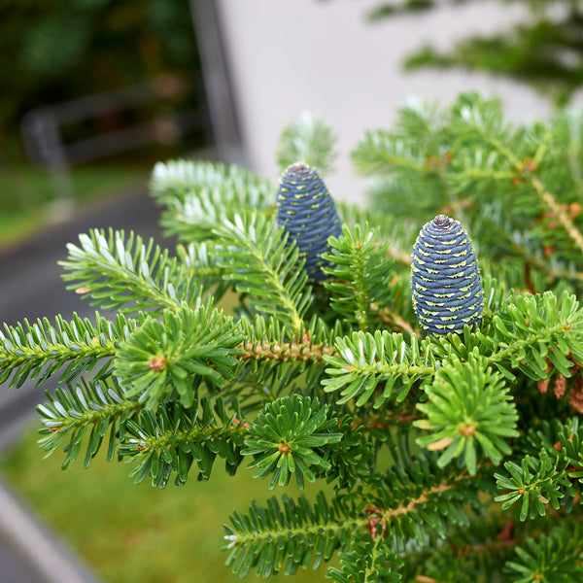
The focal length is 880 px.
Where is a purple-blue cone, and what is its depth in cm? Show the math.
Location: (307, 215)
Edges: (295, 164), (322, 279)
Apparent size = √((322 - 295)² + (279 - 164)²) = 118 px
True size ≈ 5.6 cm
Depth = focal length · true size / apparent size = 880 · 5.6 / 118 = 41.8 cm
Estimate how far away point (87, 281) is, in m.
0.412
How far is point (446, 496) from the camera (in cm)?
39.1
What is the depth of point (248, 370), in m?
0.389
